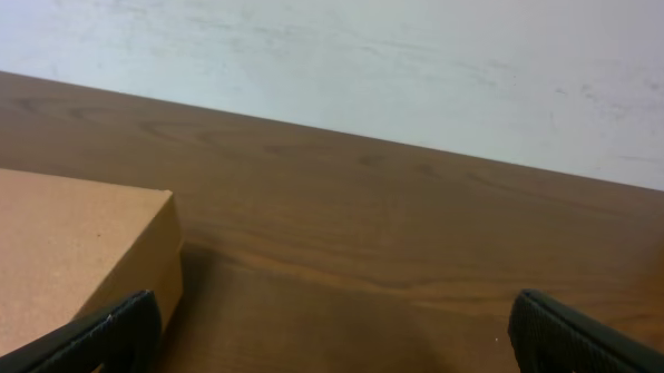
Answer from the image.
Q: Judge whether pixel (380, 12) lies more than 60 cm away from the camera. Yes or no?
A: no
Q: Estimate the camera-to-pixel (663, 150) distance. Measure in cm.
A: 57.4
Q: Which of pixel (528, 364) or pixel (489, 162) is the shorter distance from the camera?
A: pixel (528, 364)
